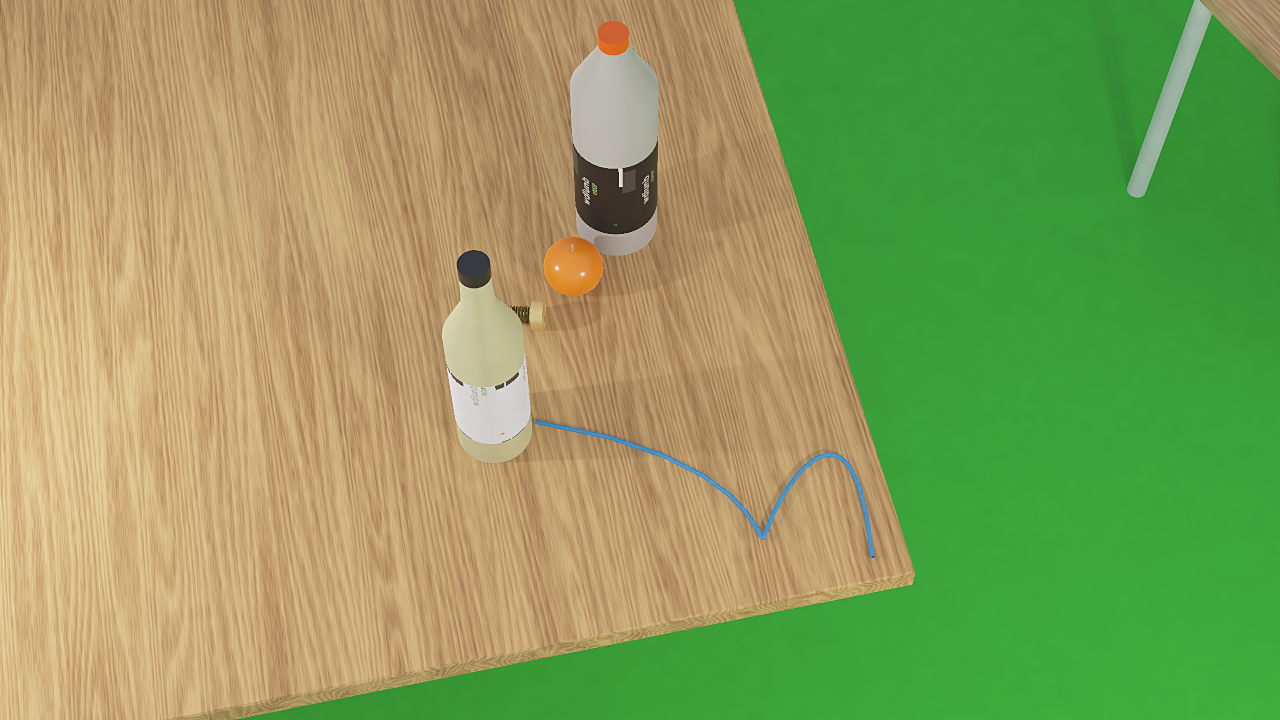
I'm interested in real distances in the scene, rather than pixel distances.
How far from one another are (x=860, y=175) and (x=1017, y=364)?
394mm

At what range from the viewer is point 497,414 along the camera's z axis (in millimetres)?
1869

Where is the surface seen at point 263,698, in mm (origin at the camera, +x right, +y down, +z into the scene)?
(-355, 319, 1819)

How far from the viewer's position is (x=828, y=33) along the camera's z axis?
3083 millimetres

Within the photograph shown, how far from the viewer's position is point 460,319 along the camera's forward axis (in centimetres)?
177.1

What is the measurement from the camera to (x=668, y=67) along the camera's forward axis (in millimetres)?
2221

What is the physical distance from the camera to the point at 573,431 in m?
1.97

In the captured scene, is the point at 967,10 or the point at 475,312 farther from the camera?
the point at 967,10

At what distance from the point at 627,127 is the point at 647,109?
2.6cm

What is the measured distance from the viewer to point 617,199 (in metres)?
2.00

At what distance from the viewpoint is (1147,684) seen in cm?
250.4

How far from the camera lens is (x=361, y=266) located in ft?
6.81

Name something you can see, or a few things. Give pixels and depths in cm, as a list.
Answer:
- bottle [486,367]: 179.3 cm

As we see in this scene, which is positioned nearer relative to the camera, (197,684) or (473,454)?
(197,684)

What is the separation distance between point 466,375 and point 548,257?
0.26 metres

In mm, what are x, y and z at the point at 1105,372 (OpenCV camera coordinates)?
(664, 18, 2752)

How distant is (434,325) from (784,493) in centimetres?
41.4
